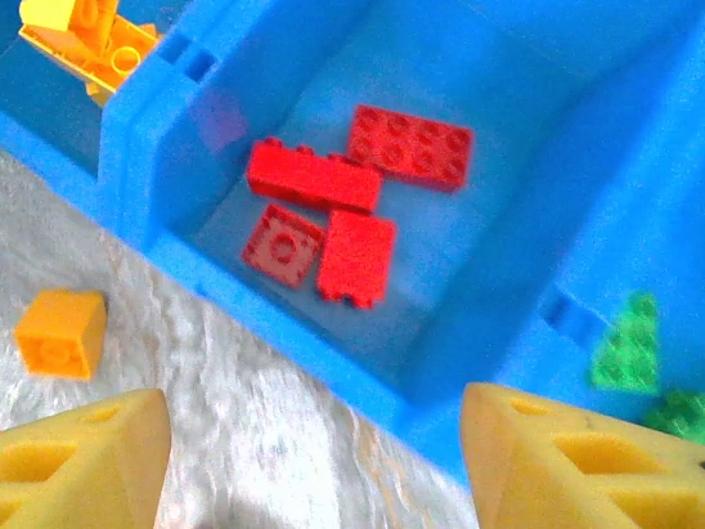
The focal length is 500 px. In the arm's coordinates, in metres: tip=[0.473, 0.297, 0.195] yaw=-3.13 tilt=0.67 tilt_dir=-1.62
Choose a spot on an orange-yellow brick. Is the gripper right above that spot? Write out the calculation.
Orange-yellow brick: pixel (58, 335)
Spot straight below the gripper: (302, 371)
Gap right in the picture ~ -0.111 m
Gap up in the picture ~ 0.016 m
Picture right, in the arm's axes = (cos(yaw), sin(yaw)) = (cos(-3.13), sin(-3.13)) = (-1.000, -0.012)
Picture up, in the arm's axes = (-sin(yaw), cos(yaw)) = (0.012, -1.000)
Move = gap right * picture right + gap up * picture up = -0.111 * (-1.000, -0.012) + 0.016 * (0.012, -1.000) = (0.111, -0.015) m
Target = tip + move = (0.473, 0.297) + (0.111, -0.015) = (0.584, 0.282) m
Distance to move = sqrt(0.111**2 + (-0.015)**2) = 0.112 m
Lined up (within 0.02 m)? 0.112 >= 0.02, so no
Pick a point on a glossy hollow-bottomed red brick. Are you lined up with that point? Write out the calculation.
Glossy hollow-bottomed red brick: pixel (425, 152)
Spot straight below the gripper: (302, 371)
Gap right in the picture ~ 0.066 m
Gap up in the picture ~ 0.105 m
Picture right, in the arm's axes = (cos(yaw), sin(yaw)) = (cos(-3.13), sin(-3.13)) = (-1.000, -0.012)
Picture up, in the arm's axes = (-sin(yaw), cos(yaw)) = (0.012, -1.000)
Move = gap right * picture right + gap up * picture up = 0.066 * (-1.000, -0.012) + 0.105 * (0.012, -1.000) = (-0.065, -0.106) m
Target = tip + move = (0.473, 0.297) + (-0.065, -0.106) = (0.408, 0.191) m
Distance to move = sqrt((-0.065)**2 + (-0.106)**2) = 0.124 m
Lined up (within 0.02 m)? 0.124 >= 0.02, so no
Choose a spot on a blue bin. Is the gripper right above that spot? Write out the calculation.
Blue bin: pixel (553, 32)
Spot straight below the gripper: (302, 371)
Gap right in the picture ~ 0.143 m
Gap up in the picture ~ 0.175 m
Picture right, in the arm's axes = (cos(yaw), sin(yaw)) = (cos(-3.13), sin(-3.13)) = (-1.000, -0.012)
Picture up, in the arm's axes = (-sin(yaw), cos(yaw)) = (0.012, -1.000)
Move = gap right * picture right + gap up * picture up = 0.143 * (-1.000, -0.012) + 0.175 * (0.012, -1.000) = (-0.141, -0.177) m
Target = tip + move = (0.473, 0.297) + (-0.141, -0.177) = (0.332, 0.120) m
Distance to move = sqrt((-0.141)**2 + (-0.177)**2) = 0.226 m
Lined up (within 0.02 m)? 0.226 >= 0.02, so no
